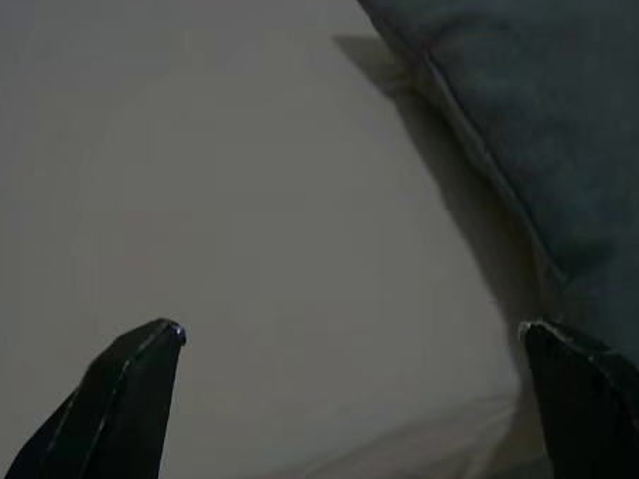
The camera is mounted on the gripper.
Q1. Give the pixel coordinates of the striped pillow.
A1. Not in the image.

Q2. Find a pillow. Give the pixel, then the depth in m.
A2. (x=588, y=137), 0.335 meters

